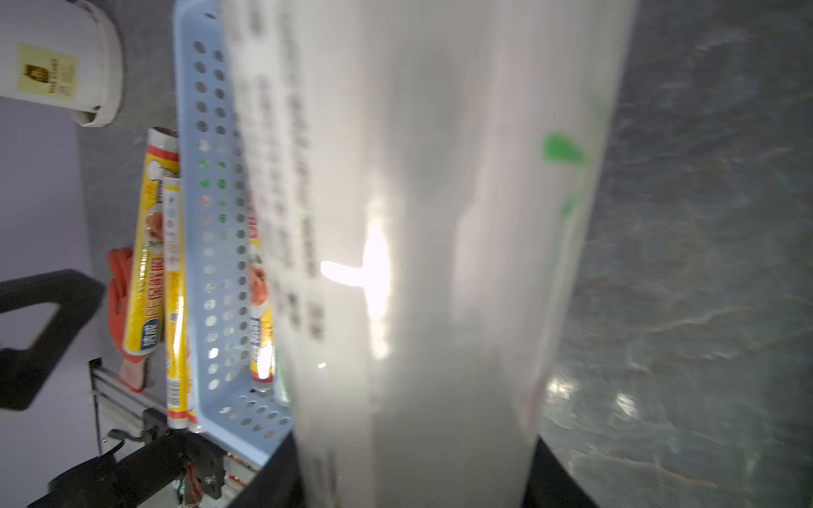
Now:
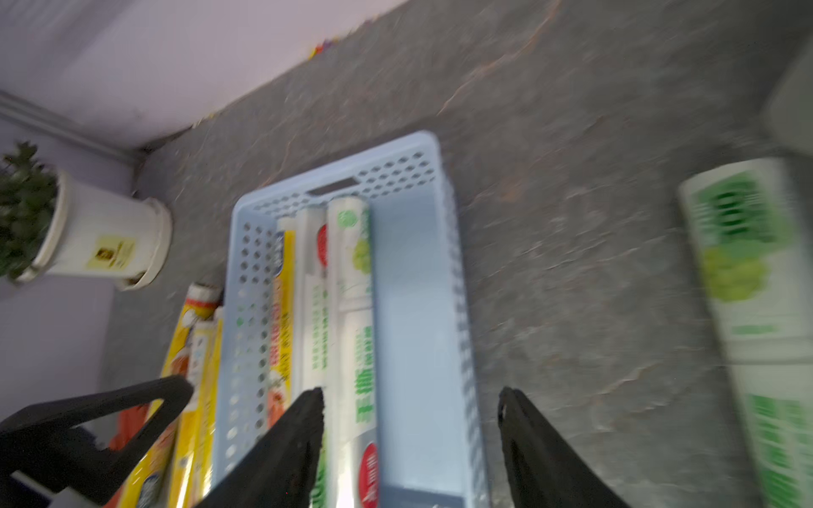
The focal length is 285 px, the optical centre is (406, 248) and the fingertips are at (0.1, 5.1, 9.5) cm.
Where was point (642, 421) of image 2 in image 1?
[691, 369]
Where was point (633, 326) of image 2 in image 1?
[730, 259]
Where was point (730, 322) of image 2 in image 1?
out of view
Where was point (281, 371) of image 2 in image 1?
[259, 246]
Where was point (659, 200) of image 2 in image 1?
out of view
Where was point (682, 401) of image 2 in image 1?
[757, 358]
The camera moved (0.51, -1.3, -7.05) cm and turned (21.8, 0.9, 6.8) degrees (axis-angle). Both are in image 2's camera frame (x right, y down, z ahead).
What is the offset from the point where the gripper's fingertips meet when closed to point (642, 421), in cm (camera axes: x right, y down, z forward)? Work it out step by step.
Same point in image 1: (691, 369)
Lens distortion: small
Corrected for the turn = (691, 369) rotated by (-21.8, -0.9, -6.8) degrees = (776, 477)
Disparity in x = 776 - 642 = 134 px
Pixels from centre = 776 - 406 = 370 px
Depth = (focal length * move right - pixels from centre * move ahead) / disparity = (285 * 0.51 - 370 * (-7.05)) / 134 = (145.35 - (-2608.5)) / 134 = 2753.85 / 134 = 20.6 cm
Right of the camera ≈ 17.1 cm
Down from the camera ≈ 11.7 cm
Offset = (right, down, depth) - fingertips = (17.1, 11.7, 20.6) - (0.1, 5.1, 9.5) = (17.0, 6.6, 11.1) cm
Between the fingers? no
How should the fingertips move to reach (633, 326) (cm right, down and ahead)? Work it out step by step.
Same point in image 1: (730, 259)
Lens distortion: small
Corrected for the turn = (730, 259) rotated by (-21.8, -0.9, -6.8) degrees = (746, 331)
Disparity in x = 746 - 633 = 113 px
Pixels from centre = 746 - 406 = 340 px
Depth = (focal length * move right - pixels from centre * move ahead) / disparity = (285 * 0.51 - 340 * (-7.05)) / 113 = (145.35 - (-2397)) / 113 = 2542.35 / 113 = 22.5 cm
Right of the camera ≈ 17.9 cm
Down from the camera ≈ 5.8 cm
Offset = (right, down, depth) - fingertips = (17.9, 5.8, 22.5) - (0.1, 5.1, 9.5) = (17.8, 0.7, 13.0) cm
Between the fingers? no
